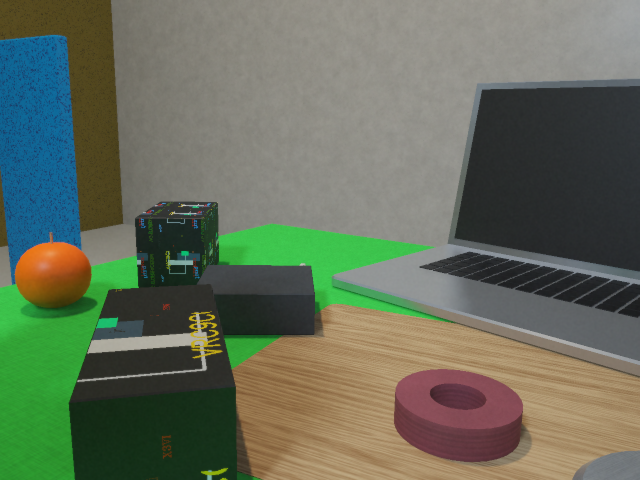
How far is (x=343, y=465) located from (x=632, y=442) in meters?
0.166

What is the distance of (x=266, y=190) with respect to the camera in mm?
3720

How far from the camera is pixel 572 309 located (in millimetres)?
507

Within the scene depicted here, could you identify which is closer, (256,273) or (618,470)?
(618,470)

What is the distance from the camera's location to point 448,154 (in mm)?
3083

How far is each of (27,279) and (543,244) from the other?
1.816 ft

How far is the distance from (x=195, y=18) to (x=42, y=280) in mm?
3647

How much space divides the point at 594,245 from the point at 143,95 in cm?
396.0

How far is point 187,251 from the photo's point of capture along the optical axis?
0.580m

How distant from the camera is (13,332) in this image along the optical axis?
0.462m

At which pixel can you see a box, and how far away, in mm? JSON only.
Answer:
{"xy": [155, 390], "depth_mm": 243}

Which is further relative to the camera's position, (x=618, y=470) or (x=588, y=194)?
(x=588, y=194)

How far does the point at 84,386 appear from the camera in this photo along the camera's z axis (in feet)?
0.804

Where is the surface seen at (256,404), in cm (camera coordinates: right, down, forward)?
(-3.9, 10.2, 35.3)

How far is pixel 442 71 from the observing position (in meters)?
3.021

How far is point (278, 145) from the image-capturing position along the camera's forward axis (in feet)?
11.856

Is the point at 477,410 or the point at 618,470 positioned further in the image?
the point at 477,410

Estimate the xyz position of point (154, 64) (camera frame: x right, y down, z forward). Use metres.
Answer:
(-1.168, -1.239, 4.009)
